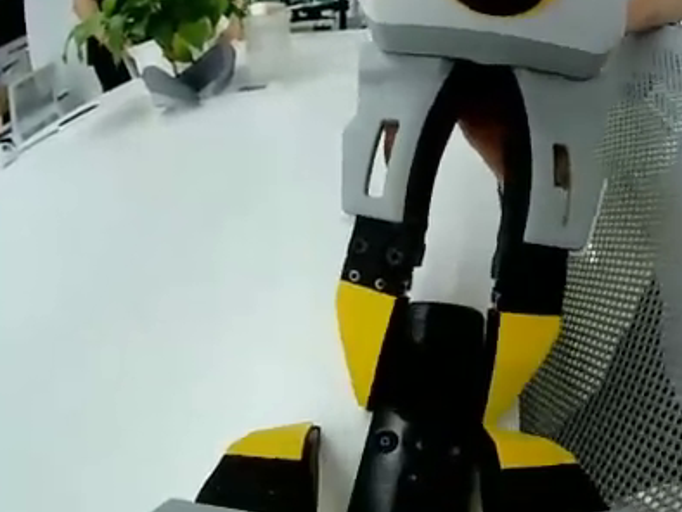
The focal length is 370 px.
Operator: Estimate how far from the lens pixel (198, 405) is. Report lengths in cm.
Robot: About 14.4 centimeters
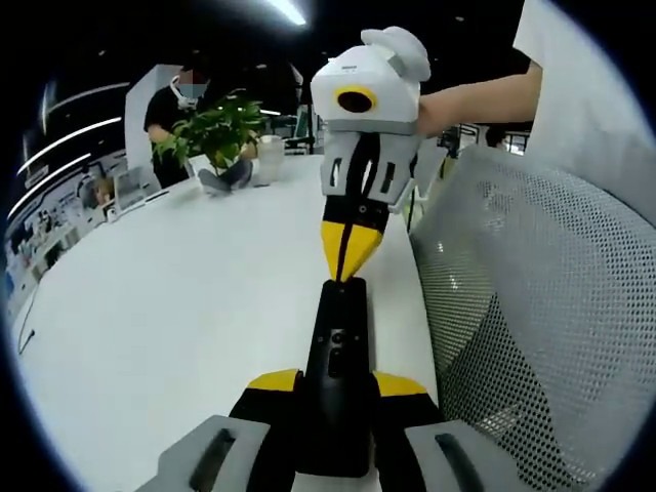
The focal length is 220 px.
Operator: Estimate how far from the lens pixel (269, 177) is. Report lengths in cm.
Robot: About 57.3 centimeters
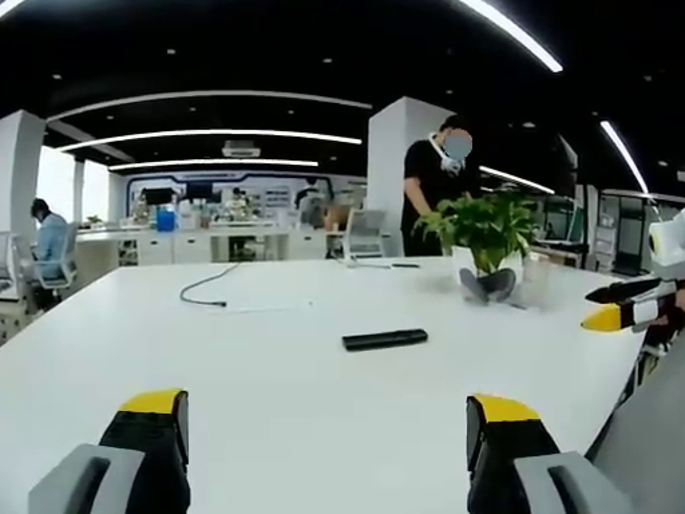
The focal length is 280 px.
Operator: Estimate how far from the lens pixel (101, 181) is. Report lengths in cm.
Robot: About 371.4 centimeters
